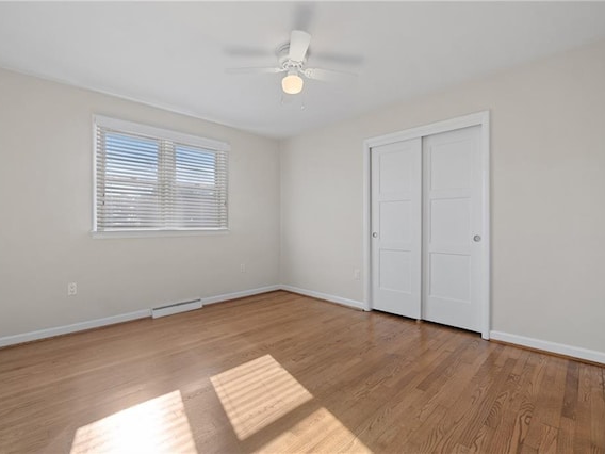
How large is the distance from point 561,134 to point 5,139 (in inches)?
195

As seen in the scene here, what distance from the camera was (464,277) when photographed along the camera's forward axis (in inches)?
126

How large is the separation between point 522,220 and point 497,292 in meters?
0.72

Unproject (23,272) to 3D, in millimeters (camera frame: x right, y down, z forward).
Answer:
(-2675, 434, 2750)

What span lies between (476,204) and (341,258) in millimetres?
1821

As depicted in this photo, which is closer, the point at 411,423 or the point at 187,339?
the point at 411,423

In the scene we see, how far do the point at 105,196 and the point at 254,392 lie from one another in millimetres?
2678

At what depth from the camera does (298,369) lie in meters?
2.32

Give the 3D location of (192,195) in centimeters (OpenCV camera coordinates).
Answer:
(-152, -43, 402)

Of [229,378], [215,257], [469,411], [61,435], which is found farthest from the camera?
[215,257]

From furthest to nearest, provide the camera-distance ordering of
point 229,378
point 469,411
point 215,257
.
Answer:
point 215,257, point 229,378, point 469,411

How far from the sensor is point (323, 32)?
2248mm

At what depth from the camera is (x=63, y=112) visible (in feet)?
9.73

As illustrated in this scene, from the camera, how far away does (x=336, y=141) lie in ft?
14.1

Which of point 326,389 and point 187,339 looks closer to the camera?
point 326,389

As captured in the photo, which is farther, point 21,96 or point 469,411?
point 21,96

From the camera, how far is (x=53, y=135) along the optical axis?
2.91 metres

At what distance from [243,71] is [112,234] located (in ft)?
7.62

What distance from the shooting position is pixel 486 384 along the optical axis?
2.14m

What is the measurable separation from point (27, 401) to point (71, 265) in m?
1.53

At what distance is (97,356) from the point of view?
249cm

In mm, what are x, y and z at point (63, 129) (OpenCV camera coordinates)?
(-2469, -1004, 2971)

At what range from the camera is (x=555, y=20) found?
2.19m
